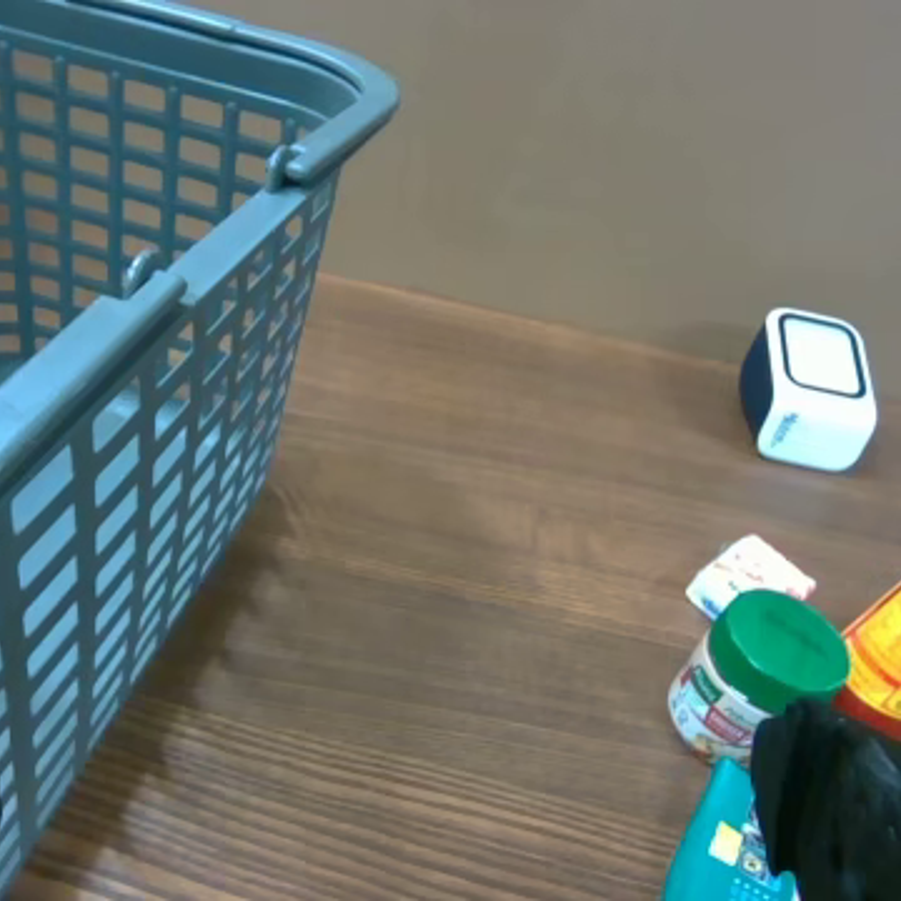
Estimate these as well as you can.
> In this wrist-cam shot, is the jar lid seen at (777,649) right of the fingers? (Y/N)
Y
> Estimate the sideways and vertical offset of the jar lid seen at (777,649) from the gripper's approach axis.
7.9 in right, 8.0 in down
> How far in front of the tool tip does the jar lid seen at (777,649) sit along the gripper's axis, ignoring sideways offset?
about 10.2 in
